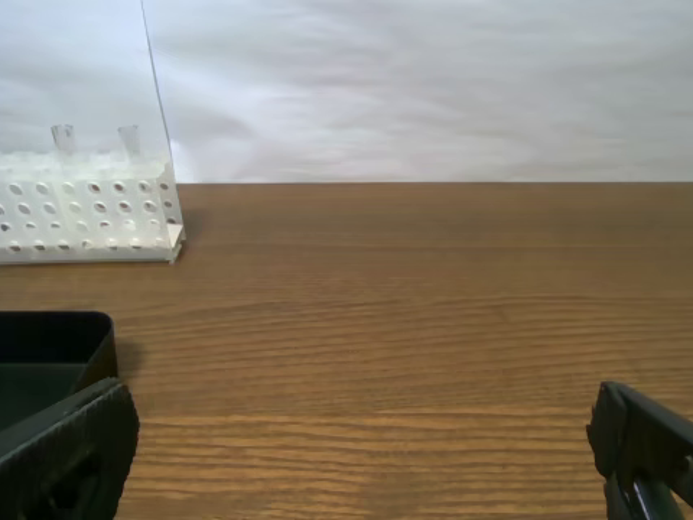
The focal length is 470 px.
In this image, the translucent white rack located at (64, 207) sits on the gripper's left.
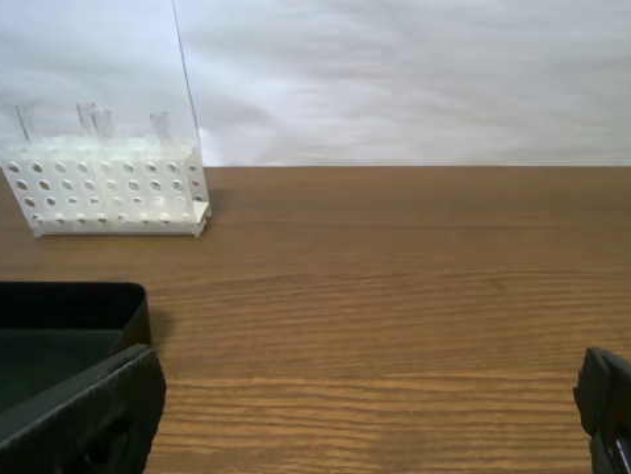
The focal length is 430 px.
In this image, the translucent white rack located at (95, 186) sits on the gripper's left.
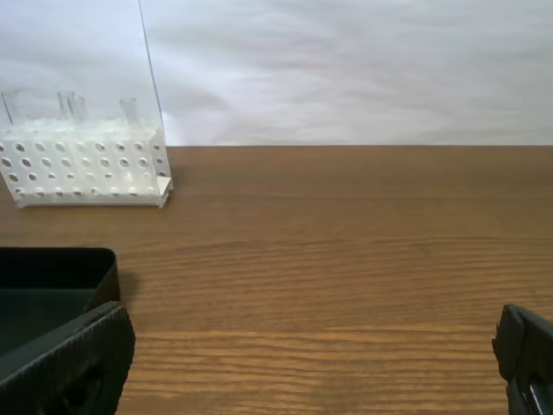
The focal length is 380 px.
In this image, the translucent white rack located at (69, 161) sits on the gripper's left.
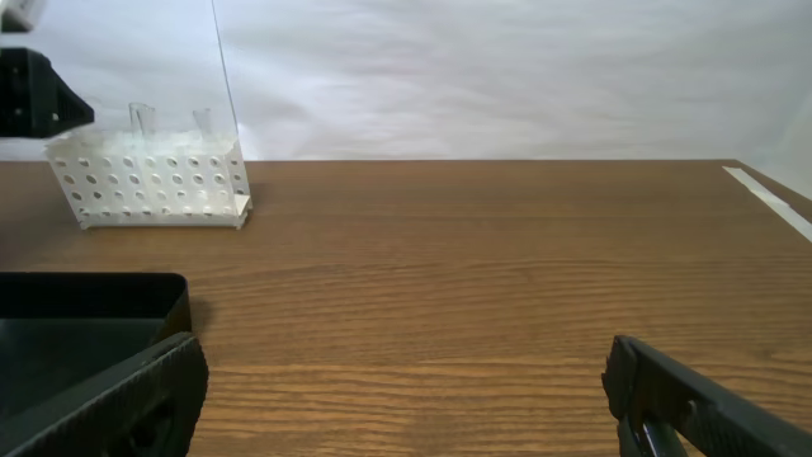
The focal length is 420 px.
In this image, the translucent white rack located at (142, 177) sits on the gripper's left.
